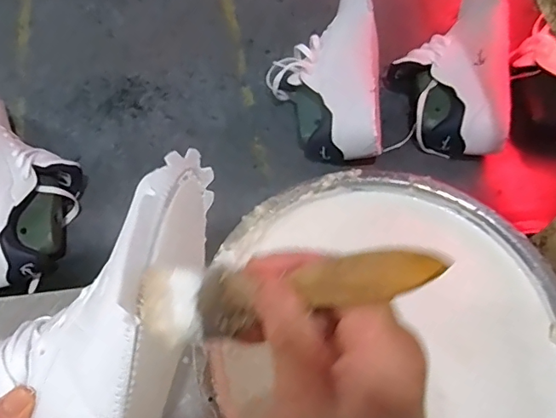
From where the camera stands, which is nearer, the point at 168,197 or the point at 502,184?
the point at 168,197

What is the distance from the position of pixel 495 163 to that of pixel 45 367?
1.996 ft

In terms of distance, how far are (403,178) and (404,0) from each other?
15.82 inches

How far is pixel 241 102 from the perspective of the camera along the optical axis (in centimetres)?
69.9

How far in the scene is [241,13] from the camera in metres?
0.777

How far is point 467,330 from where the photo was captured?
443mm

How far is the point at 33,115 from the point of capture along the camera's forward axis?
26.48 inches

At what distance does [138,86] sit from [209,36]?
141 mm

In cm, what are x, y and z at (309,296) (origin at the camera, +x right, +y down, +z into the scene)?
(1.3, 3.7, 20.1)

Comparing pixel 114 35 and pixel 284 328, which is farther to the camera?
pixel 114 35

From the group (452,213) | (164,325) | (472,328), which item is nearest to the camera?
(164,325)

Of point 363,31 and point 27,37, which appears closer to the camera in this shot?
point 363,31

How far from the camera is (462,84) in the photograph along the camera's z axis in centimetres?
63.2

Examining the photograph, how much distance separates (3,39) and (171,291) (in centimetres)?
68.2

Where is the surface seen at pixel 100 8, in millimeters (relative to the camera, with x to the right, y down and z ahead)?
(-286, -323, 787)

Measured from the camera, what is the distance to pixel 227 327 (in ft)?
0.730

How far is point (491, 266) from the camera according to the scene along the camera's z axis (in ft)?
1.522

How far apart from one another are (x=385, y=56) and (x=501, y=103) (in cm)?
18.2

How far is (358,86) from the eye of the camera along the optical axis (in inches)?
23.89

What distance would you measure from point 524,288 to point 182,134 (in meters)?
0.447

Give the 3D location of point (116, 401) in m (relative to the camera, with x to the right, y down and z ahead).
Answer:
(-0.085, 0.101, 0.243)

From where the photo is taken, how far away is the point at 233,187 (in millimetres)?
618

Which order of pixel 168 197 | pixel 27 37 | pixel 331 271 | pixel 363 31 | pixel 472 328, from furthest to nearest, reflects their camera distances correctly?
pixel 27 37 > pixel 363 31 > pixel 472 328 > pixel 168 197 > pixel 331 271
